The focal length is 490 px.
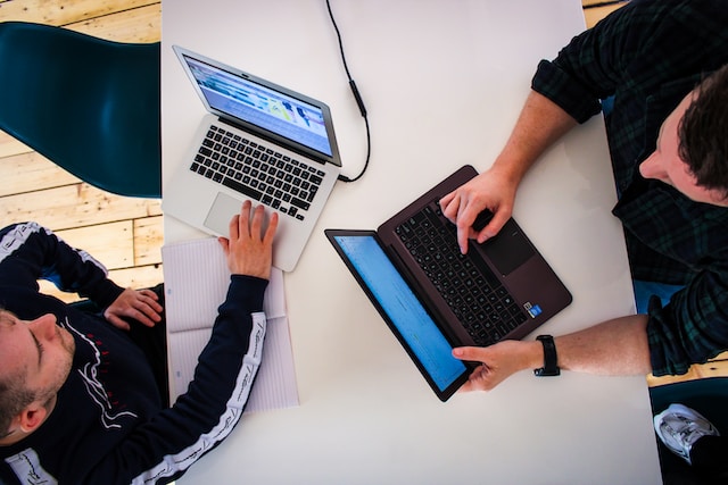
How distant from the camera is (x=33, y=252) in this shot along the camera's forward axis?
1057 millimetres

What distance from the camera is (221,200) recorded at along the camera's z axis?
1.05 m

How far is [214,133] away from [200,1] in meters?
0.33

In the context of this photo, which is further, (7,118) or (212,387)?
(7,118)

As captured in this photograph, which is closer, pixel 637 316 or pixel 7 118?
pixel 637 316

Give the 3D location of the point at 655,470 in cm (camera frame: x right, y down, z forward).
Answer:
(52, 41, 87)

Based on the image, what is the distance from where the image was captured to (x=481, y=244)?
0.95 metres

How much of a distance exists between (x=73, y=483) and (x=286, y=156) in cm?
72

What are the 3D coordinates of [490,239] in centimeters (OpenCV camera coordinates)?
(25, -1, 95)

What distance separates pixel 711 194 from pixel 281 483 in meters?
0.88

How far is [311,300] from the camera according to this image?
992 mm

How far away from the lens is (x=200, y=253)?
103 cm

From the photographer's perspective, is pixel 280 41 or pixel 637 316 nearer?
pixel 637 316

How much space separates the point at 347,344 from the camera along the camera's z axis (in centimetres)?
97

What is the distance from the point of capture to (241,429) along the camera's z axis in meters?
0.97

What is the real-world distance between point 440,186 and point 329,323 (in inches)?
14.0

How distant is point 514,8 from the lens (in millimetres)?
1030

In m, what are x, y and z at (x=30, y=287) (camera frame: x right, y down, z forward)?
(-0.69, 0.09, 1.01)

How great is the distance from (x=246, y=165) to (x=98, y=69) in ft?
1.88

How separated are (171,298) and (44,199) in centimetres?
128

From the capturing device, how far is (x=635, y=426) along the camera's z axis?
0.88 meters
